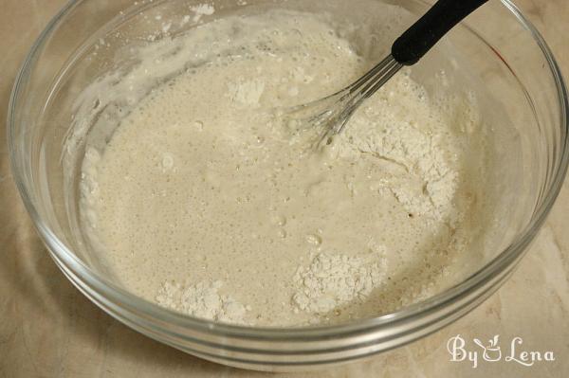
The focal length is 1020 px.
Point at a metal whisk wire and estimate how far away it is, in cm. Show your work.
Pixel: (343, 100)
Opposite edges: (300, 127), (402, 64)
Apparent size = √((402 − 300)² + (127 − 64)²) = 120 px
Real size ≈ 6.3 cm
Depth = focal length × real size / apparent size = 1020 × 6.3 / 120 = 53.5 cm
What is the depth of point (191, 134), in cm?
53.2
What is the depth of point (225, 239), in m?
0.488
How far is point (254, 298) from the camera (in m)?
0.469
